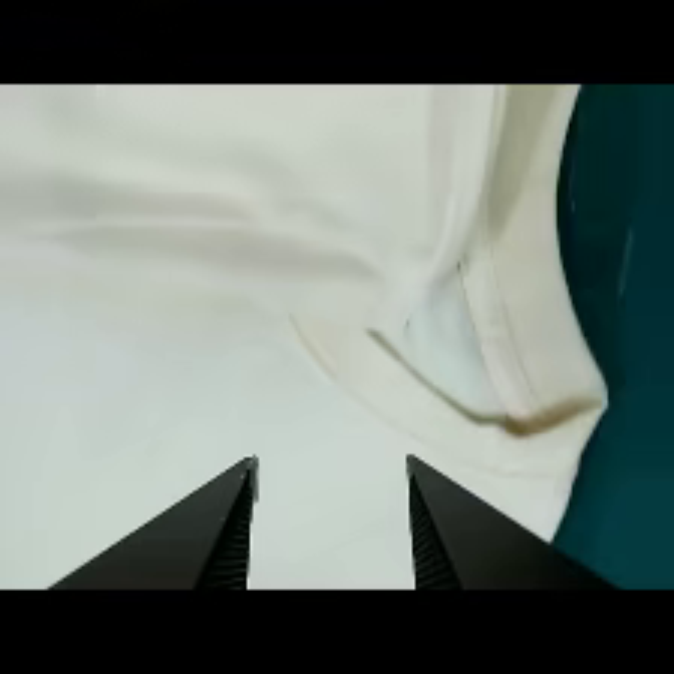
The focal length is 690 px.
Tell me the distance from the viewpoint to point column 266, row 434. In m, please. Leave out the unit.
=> 0.299
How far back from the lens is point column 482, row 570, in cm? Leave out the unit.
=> 10.9
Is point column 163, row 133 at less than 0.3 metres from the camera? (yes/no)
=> Yes.
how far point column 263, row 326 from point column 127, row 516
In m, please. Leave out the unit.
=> 0.128
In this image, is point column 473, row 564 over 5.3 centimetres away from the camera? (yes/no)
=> Yes.
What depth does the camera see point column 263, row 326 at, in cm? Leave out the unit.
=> 27.7
